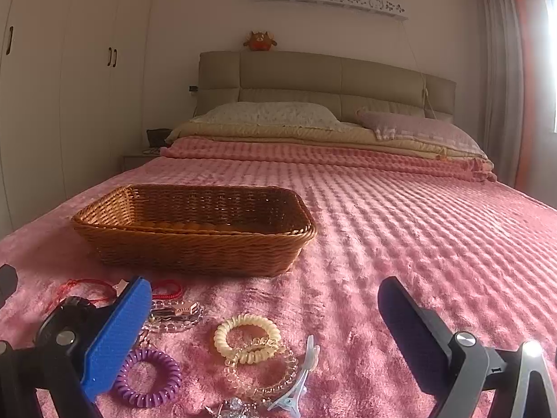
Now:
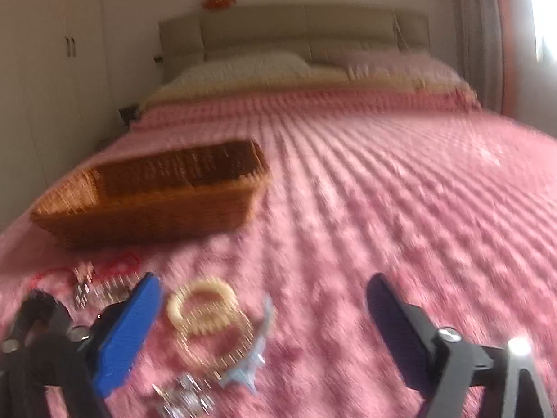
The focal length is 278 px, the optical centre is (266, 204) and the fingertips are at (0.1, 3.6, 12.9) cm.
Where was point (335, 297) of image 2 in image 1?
[365, 342]
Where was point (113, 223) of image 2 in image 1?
[156, 247]
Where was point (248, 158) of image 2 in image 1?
[289, 208]
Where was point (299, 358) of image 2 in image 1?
[336, 390]
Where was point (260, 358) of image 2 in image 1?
[303, 388]
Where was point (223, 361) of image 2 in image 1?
[268, 388]
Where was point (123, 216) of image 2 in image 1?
[167, 242]
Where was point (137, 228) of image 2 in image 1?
[180, 256]
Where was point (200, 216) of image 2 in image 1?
[246, 257]
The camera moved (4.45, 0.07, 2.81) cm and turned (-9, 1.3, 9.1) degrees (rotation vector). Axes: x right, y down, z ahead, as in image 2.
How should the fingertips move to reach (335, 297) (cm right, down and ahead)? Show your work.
Match in image 1: (365, 342)
Lens distortion: too large to triangulate
Depth ≈ 20.0 cm
Right of the camera ≈ 5.3 cm
Down from the camera ≈ 7.1 cm
Offset = (right, down, depth) − fingertips = (5.3, 7.1, 20.0) − (0.1, 3.6, 12.9) = (5.2, 3.5, 7.1) cm
Would closing now pinch that exact spot? no
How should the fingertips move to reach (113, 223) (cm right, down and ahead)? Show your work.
Match in image 1: (156, 247)
Lens distortion: too large to triangulate
Depth ≈ 25.1 cm
Right of the camera ≈ -15.5 cm
Down from the camera ≈ 1.9 cm
Offset = (right, down, depth) − fingertips = (-15.5, 1.9, 25.1) − (0.1, 3.6, 12.9) = (-15.6, -1.7, 12.2) cm
Would closing now pinch that exact spot? no
